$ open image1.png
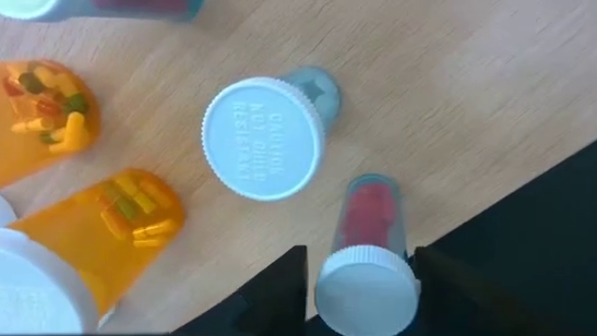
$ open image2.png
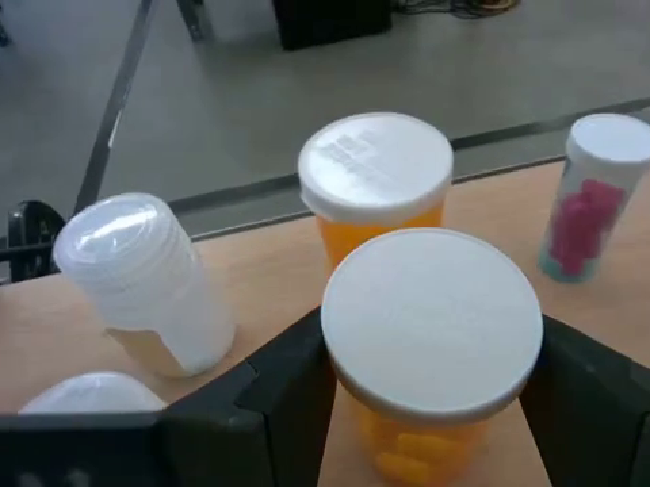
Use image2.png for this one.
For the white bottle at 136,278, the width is 35 millimetres.
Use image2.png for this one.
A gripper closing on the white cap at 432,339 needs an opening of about 44 millimetres.
